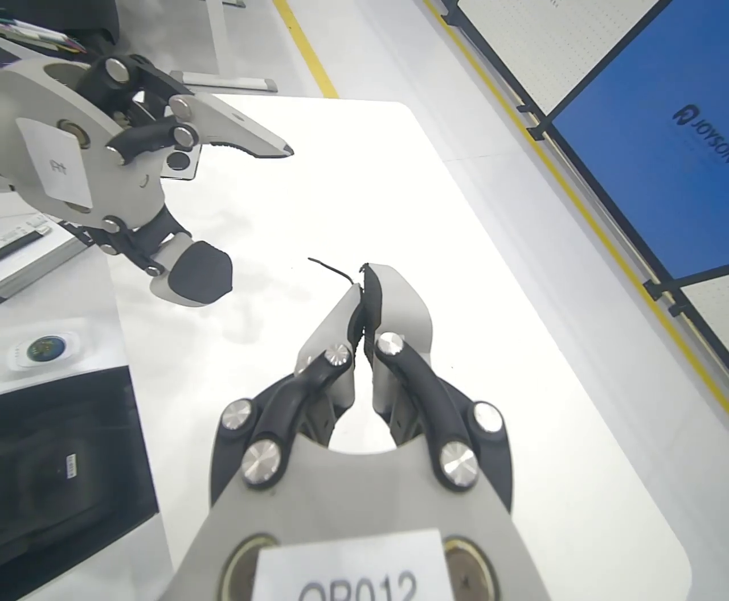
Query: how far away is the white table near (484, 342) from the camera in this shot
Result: 41.2 cm
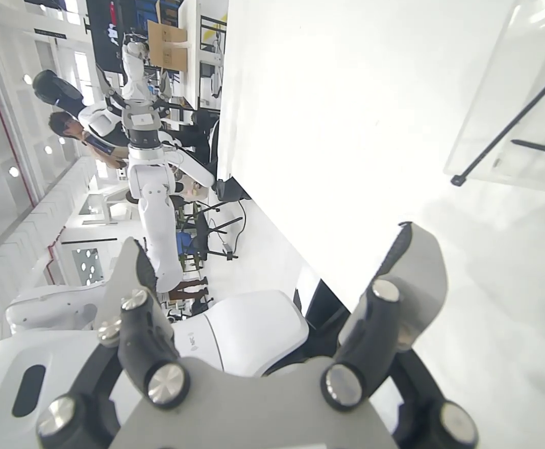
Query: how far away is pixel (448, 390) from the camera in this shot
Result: 16.8 cm
